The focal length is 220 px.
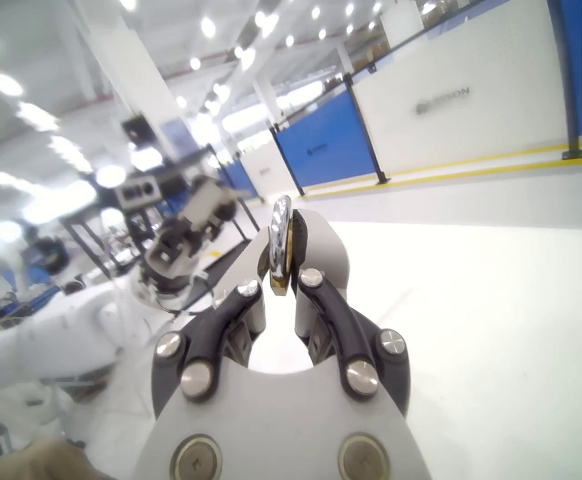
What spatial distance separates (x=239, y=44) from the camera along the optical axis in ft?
15.00

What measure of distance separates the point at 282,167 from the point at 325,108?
1.37 meters

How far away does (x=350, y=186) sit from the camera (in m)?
2.88

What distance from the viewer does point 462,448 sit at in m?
0.17

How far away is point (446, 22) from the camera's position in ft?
4.62

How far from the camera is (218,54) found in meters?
4.43

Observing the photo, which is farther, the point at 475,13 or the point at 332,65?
the point at 332,65

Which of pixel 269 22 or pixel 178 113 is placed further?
pixel 269 22

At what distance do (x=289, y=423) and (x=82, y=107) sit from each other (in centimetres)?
615.6

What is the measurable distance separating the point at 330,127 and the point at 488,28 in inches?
62.47

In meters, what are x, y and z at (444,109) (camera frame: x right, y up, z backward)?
(1.291, 0.992, -1.700)

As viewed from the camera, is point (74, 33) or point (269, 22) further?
point (269, 22)

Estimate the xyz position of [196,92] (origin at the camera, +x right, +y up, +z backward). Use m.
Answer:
(-2.033, 3.150, -4.868)

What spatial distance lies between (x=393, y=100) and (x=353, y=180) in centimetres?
107.6

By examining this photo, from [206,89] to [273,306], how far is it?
594.6cm

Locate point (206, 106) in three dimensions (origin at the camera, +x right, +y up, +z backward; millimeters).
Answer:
(-1943, 3026, -5240)

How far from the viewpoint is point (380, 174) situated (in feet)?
8.14

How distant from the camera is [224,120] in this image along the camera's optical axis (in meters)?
5.44

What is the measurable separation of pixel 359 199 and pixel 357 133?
74.5 centimetres

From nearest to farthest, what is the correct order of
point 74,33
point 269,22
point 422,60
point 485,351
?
point 485,351
point 422,60
point 74,33
point 269,22

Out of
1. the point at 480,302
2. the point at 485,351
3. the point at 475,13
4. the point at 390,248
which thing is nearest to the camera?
the point at 485,351

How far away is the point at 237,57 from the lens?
4653mm

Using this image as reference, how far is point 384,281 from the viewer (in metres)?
0.40
